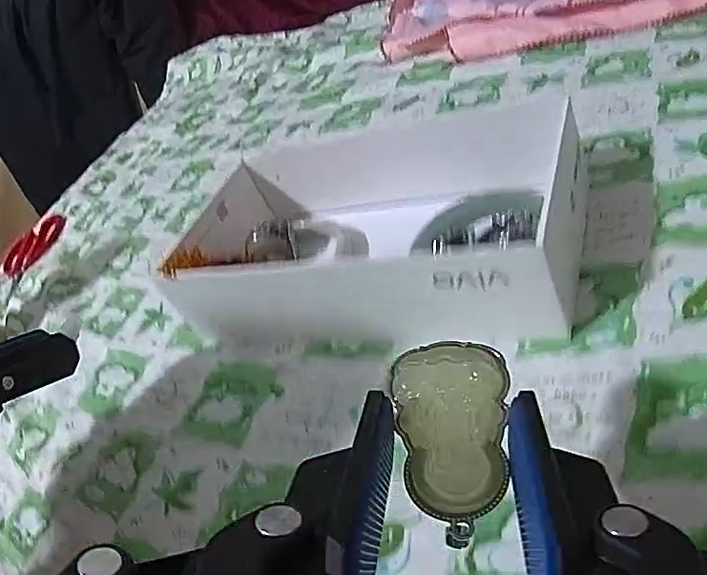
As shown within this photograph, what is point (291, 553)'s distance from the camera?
0.241ft

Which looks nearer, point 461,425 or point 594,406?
point 461,425

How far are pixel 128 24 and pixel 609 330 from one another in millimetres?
934

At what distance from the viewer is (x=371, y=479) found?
0.289ft

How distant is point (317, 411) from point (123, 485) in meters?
0.102

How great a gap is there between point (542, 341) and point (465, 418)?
86mm

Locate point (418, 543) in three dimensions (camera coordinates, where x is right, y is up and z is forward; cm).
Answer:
(1.8, -7.8, 16.6)

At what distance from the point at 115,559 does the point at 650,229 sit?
0.707 ft

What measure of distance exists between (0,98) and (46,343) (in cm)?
96.7

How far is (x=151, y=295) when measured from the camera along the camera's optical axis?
35.1cm

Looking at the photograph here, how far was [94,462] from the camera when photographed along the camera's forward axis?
10.31 inches

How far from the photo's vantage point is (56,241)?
0.531 meters

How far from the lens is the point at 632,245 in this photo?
8.27 inches

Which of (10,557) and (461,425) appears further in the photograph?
(10,557)

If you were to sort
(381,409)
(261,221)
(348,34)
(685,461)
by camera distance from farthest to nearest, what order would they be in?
1. (348,34)
2. (261,221)
3. (685,461)
4. (381,409)

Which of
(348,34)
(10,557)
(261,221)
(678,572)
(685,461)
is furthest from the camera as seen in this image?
(348,34)

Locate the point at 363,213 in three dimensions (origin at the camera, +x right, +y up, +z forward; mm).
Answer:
(5, 39, 310)

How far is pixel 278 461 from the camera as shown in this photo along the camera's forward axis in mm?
215

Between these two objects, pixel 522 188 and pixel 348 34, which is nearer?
pixel 522 188

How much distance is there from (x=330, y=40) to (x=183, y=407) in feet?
1.458

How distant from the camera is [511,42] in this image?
0.374 metres

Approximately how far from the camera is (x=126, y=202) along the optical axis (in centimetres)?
50.6

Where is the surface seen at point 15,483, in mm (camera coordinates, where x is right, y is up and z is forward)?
(-195, -109, 279)
